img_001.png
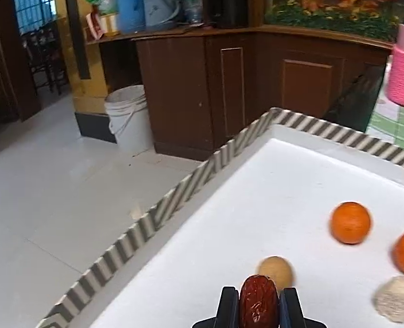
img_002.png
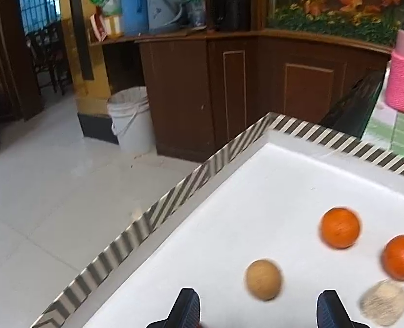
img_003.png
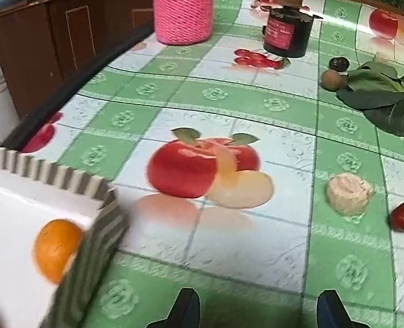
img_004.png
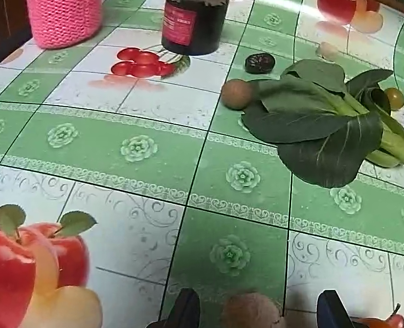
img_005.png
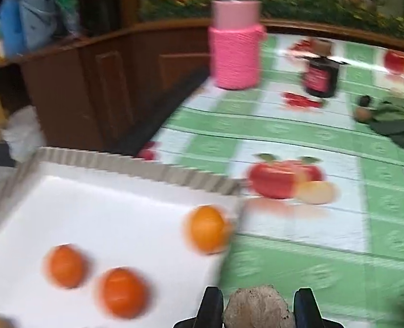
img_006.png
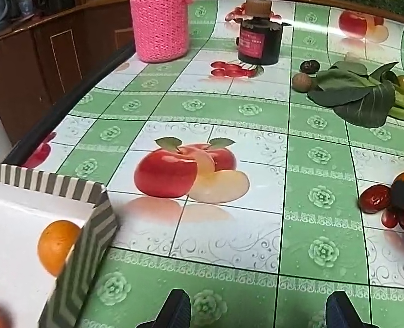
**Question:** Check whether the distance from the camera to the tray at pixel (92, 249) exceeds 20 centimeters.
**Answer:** no

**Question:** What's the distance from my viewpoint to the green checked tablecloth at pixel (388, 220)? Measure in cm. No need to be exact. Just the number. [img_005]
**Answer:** 23

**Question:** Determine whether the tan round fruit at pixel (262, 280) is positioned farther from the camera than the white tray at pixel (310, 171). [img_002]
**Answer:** no

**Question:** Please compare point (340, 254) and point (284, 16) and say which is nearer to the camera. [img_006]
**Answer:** point (340, 254)

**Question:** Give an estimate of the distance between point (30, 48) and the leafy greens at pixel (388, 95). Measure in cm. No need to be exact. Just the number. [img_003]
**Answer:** 143

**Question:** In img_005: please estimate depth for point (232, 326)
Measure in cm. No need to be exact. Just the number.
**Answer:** 10

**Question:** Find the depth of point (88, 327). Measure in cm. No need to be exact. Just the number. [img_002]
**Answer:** 16

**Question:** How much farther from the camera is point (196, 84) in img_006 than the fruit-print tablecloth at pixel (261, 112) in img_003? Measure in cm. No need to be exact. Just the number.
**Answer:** 9

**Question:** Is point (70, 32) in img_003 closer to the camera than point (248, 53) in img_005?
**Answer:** no

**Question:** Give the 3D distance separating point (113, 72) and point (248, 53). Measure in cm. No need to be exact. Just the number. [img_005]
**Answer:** 108

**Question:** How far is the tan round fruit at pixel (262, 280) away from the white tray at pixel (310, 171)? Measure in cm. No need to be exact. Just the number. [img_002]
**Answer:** 15

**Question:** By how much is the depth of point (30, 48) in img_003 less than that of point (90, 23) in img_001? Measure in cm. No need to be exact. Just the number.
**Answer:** 43

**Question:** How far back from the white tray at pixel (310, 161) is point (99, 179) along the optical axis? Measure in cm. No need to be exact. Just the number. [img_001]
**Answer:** 142

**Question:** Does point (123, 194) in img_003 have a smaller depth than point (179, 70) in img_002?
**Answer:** yes

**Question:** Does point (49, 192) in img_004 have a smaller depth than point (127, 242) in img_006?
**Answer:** yes

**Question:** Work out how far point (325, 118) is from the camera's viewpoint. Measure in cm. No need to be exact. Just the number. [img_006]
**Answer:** 29

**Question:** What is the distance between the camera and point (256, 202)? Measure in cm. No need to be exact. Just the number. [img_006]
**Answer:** 21

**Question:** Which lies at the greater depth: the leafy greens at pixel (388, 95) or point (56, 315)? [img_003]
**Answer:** leafy greens at pixel (388, 95)

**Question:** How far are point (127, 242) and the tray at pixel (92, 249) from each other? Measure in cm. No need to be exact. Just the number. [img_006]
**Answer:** 3

